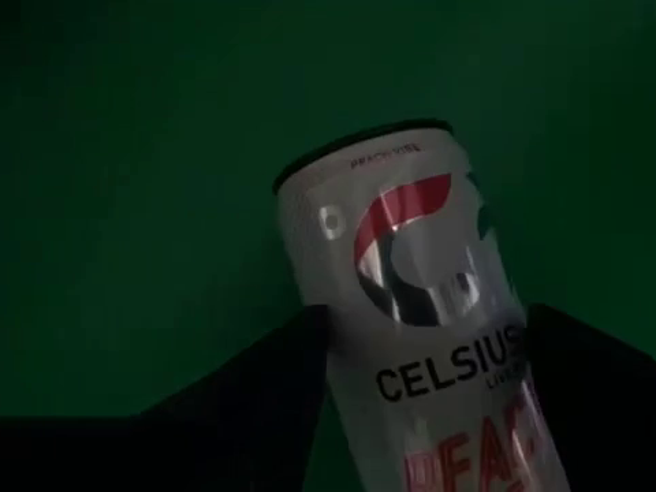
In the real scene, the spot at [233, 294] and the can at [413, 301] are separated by 0.073 m, point to point.
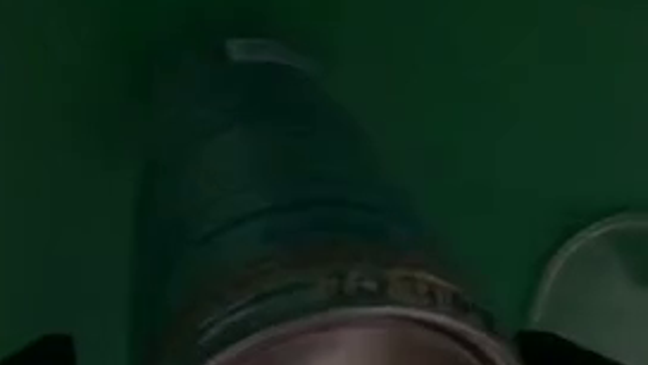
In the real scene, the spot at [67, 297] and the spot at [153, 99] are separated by 0.067 m, point to point.
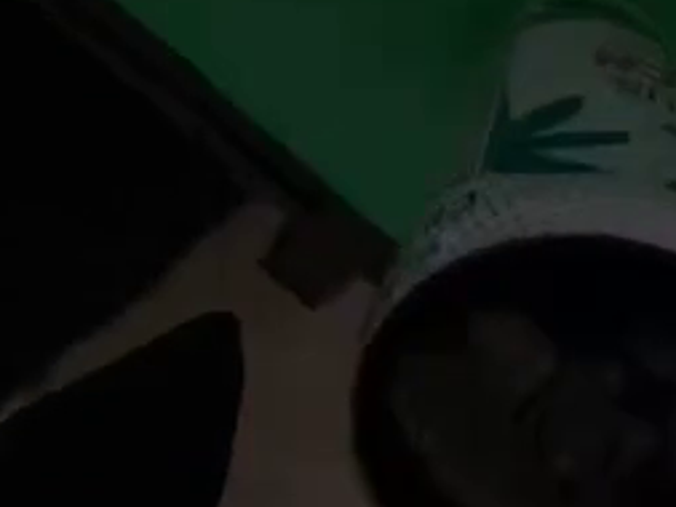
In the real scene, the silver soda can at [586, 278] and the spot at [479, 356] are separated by 0.017 m, point to point.
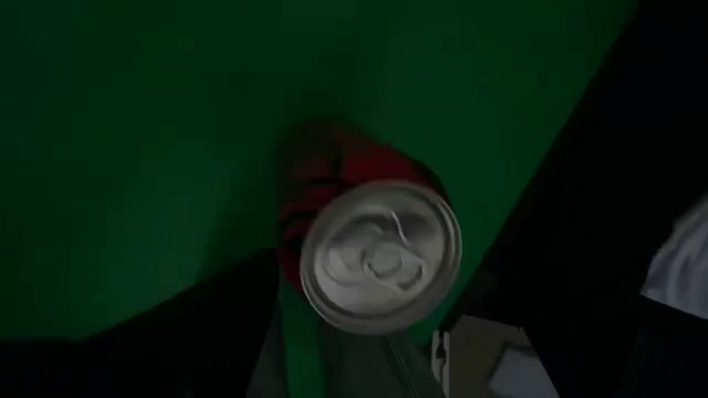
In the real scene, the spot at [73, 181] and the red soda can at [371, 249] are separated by 0.187 m, point to point.
